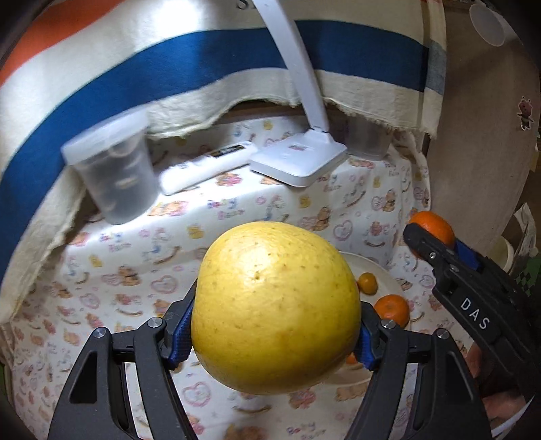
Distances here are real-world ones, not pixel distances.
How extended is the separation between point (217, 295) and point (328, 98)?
245mm

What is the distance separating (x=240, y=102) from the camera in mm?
271

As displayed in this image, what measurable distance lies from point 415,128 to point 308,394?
13.42 inches

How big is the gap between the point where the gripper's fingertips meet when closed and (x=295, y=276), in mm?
63

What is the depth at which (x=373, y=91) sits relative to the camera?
0.562 ft

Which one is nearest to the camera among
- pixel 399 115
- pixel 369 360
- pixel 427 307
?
pixel 369 360

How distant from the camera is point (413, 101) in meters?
0.166

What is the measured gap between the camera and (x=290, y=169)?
0.710ft

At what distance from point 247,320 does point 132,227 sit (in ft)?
0.614

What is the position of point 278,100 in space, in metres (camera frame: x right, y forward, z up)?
(0.013, 0.253, 0.175)

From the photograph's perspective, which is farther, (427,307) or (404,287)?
(404,287)

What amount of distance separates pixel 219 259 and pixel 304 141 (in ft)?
0.781

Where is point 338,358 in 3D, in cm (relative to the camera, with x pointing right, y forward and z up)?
(2.8, 6.8, -5.4)

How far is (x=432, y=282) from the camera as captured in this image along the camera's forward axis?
0.273 meters

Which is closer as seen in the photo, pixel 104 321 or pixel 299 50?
pixel 299 50

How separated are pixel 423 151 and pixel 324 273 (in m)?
0.379

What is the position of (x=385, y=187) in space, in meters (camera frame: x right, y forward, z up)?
(0.186, 0.291, 0.061)

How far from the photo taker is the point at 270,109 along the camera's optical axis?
0.286m

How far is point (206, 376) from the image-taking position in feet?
0.626

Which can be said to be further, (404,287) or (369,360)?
(404,287)

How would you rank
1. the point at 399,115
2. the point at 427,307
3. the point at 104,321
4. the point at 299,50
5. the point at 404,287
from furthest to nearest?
the point at 404,287 > the point at 427,307 > the point at 104,321 > the point at 399,115 > the point at 299,50

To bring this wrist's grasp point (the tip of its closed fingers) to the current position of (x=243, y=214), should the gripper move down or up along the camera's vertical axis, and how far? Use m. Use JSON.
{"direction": "up", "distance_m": 0.047}

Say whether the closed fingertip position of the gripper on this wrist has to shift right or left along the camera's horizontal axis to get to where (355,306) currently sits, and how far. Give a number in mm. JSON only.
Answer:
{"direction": "right", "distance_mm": 36}

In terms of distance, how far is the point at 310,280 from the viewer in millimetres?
71

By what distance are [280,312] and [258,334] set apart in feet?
0.033

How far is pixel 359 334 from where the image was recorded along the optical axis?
0.076 m

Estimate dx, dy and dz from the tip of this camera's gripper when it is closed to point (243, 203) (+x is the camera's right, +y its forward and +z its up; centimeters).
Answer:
(-2.7, 9.1, 5.9)
